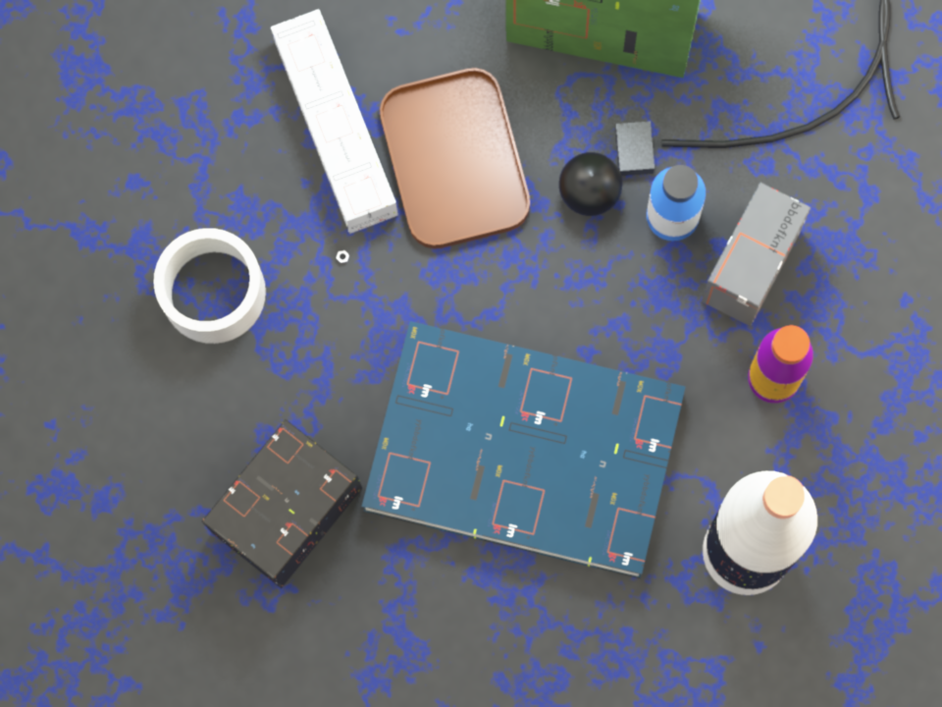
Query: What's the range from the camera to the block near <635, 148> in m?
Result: I'd say 2.10 meters.
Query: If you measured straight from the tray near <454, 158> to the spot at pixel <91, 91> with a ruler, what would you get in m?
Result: The distance is about 0.34 meters.
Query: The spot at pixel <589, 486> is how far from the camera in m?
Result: Depth: 2.02 meters.
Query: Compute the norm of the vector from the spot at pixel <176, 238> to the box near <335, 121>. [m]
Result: Best guess: 0.18 meters.
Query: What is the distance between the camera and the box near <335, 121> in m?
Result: 2.08 meters, roughly.
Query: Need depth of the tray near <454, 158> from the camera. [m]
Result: Close to 2.11 meters.
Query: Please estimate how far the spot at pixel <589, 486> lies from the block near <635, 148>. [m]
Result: They're about 0.31 meters apart.
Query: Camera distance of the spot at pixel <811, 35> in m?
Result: That's 2.14 meters.
